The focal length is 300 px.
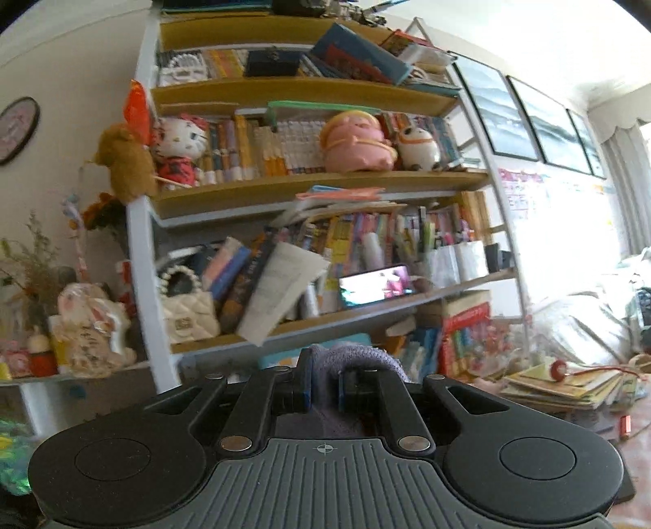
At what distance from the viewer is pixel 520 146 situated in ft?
4.38

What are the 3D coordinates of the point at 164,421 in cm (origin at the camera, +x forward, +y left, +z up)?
(6.2, 4.0, -3.5)

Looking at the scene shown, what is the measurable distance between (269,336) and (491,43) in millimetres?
2463

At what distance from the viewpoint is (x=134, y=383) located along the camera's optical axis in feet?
2.17

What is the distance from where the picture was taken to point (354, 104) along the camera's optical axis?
75.2 centimetres

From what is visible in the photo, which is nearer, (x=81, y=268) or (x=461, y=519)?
(x=461, y=519)

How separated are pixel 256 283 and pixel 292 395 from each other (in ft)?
1.70

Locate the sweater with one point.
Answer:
(346,358)

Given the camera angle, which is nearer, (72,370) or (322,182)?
(72,370)

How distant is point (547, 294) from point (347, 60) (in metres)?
1.33

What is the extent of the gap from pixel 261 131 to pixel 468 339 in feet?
2.51

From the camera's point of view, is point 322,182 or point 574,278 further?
point 574,278

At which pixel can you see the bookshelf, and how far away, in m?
(309,179), 0.595 m

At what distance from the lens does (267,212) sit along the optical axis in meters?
0.68

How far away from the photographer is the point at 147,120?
43.0cm

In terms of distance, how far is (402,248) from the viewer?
703 mm

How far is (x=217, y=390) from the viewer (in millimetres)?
82

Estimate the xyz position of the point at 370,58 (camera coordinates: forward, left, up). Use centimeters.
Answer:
(66.1, -11.8, 60.2)

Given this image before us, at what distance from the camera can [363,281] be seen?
64.3cm
